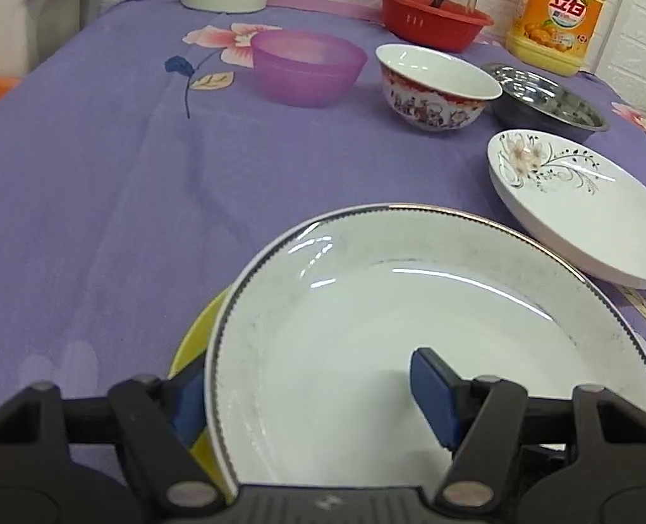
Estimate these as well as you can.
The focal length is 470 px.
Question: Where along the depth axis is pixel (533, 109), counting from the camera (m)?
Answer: about 0.369 m

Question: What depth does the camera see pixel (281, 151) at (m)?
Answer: about 0.313 m

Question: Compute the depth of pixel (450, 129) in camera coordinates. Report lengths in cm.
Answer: about 39.3 cm

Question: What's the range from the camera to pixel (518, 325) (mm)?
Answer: about 186 mm

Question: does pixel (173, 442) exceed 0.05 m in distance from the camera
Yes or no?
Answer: yes

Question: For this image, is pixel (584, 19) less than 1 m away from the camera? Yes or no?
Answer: yes

